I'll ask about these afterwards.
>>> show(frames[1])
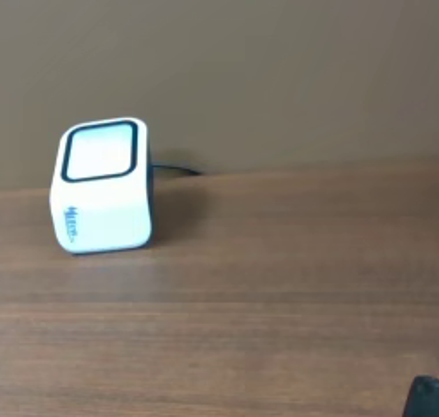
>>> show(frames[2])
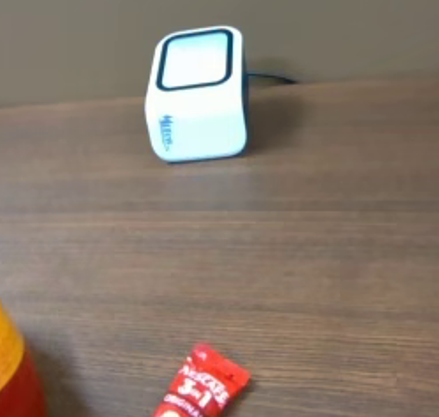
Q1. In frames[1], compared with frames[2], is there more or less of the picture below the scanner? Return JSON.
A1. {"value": "less"}

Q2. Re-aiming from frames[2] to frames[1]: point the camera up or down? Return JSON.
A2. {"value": "up"}

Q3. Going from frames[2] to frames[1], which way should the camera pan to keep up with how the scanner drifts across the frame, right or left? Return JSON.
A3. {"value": "left"}

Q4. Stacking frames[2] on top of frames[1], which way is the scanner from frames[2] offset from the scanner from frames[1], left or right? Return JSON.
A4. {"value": "right"}

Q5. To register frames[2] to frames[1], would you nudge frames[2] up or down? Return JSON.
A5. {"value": "down"}

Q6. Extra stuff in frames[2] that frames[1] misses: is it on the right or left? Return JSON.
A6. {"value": "left"}

